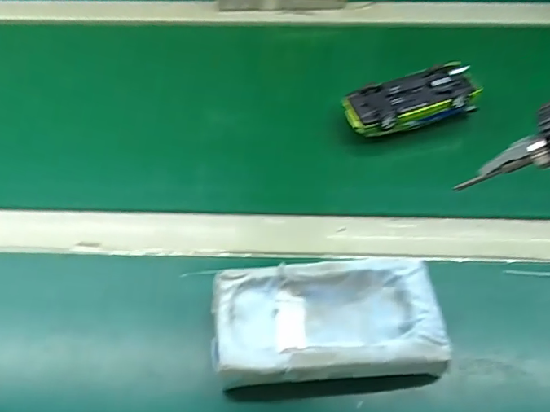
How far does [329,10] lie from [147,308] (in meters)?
0.436

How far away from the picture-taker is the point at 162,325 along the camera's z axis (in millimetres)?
377

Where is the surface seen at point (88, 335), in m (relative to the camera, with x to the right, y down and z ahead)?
(-0.141, 0.098, 0.374)

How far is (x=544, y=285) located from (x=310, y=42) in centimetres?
71.1

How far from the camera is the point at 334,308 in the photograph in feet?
1.205

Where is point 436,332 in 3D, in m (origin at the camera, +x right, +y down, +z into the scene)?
(0.111, 0.087, 0.339)

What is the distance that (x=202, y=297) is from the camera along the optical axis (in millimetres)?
392

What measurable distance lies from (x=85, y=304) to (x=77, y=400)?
7.3 cm

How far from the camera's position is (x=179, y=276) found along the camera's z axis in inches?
15.89

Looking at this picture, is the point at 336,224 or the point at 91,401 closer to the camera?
the point at 91,401

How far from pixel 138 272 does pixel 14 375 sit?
0.113 m

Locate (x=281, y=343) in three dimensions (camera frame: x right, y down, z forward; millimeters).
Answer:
(5, 96, 345)

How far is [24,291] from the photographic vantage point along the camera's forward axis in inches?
15.48

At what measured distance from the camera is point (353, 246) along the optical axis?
42.1cm

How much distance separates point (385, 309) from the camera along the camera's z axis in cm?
36.1

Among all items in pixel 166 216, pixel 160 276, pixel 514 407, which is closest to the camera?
pixel 514 407

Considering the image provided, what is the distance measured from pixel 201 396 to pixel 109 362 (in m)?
0.073

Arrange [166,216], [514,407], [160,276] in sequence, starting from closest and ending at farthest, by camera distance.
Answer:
[514,407] → [160,276] → [166,216]

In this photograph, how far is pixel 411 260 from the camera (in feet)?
1.232

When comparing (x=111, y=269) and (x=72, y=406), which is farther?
(x=111, y=269)

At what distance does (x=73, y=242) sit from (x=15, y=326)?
0.082m

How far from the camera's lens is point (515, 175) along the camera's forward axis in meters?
0.465
